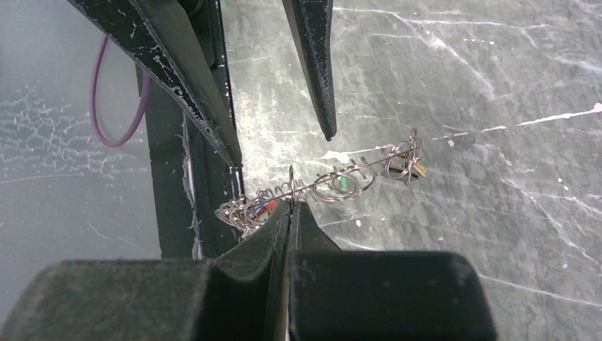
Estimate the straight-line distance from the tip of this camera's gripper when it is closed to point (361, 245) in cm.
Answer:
23.7

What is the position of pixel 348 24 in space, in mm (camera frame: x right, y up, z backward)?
(53, 181, -384)

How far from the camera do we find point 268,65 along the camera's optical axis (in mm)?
396

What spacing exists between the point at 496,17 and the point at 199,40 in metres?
0.368

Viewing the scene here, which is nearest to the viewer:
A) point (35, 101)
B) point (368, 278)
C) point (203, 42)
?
point (368, 278)

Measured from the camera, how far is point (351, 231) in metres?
0.367

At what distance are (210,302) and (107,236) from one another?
1.506 feet

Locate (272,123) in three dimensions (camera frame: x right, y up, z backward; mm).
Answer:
(-42, 58, -390)

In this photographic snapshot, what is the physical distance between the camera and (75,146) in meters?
0.424

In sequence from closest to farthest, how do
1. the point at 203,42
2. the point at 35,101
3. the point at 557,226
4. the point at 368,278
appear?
the point at 368,278 < the point at 557,226 < the point at 203,42 < the point at 35,101

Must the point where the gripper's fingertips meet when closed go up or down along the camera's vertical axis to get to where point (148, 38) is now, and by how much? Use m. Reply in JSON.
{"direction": "up", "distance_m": 0.058}

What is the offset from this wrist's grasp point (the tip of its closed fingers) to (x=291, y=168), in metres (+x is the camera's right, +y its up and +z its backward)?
(-0.013, 0.019, -0.230)

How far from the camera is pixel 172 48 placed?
3.84 inches

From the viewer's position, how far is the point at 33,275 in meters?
0.421

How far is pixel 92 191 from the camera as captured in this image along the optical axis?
0.415 m

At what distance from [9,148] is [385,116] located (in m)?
0.528

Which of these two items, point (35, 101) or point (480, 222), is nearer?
point (480, 222)

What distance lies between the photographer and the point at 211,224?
1.273 feet

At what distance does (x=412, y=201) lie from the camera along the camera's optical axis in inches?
14.13

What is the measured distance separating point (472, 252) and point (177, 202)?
1.185 feet

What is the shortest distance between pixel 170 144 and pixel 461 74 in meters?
0.372

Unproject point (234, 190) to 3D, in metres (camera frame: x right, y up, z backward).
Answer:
(-0.091, -0.027, -0.389)

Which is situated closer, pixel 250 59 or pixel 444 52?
pixel 444 52

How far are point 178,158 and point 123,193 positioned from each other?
92 millimetres

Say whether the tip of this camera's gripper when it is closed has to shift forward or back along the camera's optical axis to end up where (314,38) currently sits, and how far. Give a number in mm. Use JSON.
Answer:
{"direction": "back", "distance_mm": 46}

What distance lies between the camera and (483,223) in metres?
0.347

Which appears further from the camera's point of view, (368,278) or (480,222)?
(480,222)
